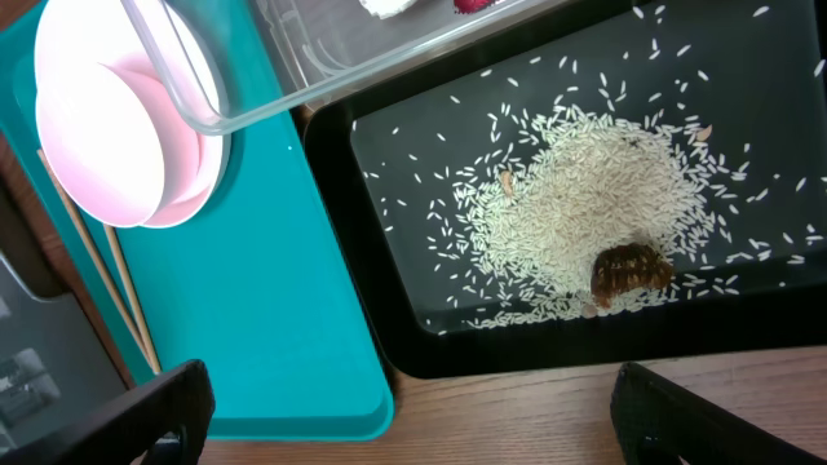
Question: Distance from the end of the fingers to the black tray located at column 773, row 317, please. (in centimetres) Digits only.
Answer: 22.9

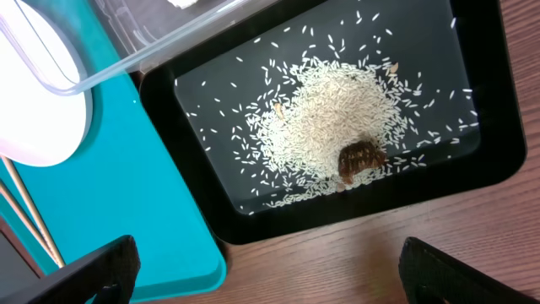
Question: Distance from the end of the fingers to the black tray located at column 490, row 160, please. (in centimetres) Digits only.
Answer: 22.2

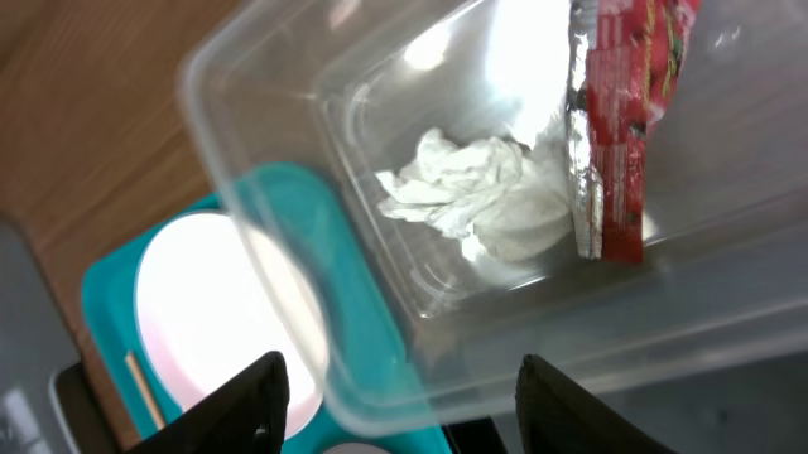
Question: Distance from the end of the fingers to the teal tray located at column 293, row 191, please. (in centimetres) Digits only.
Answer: 15.5

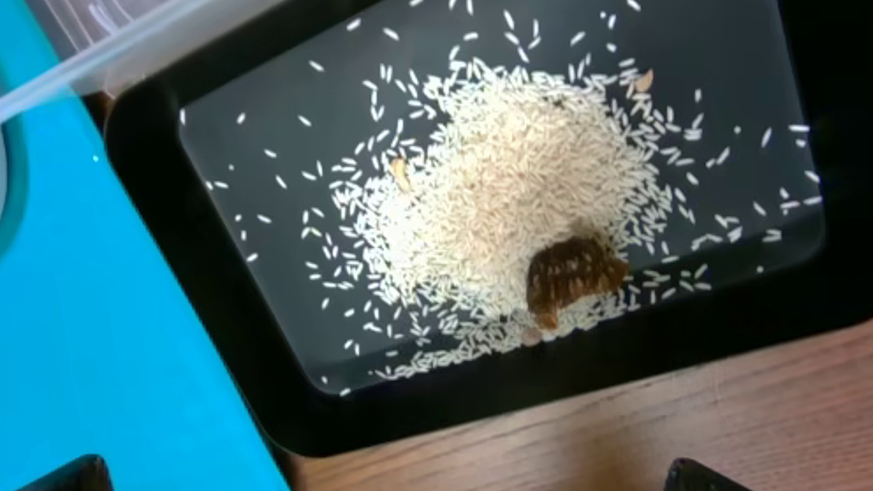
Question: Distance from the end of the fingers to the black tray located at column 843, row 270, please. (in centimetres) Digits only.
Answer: 22.2

